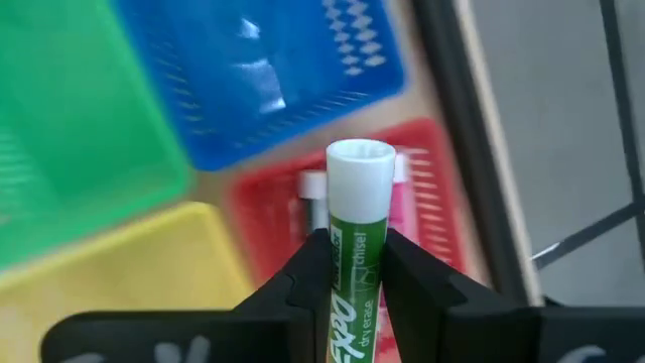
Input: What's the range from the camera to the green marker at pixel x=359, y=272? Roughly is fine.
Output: Roughly 4 inches
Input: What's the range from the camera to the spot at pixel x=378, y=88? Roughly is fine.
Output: Roughly 7 inches
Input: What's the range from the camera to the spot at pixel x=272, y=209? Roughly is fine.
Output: Roughly 8 inches
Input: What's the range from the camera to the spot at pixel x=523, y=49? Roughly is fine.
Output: Roughly 49 inches
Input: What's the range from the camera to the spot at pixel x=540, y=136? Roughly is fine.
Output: Roughly 52 inches
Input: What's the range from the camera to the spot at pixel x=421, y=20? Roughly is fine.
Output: Roughly 9 inches
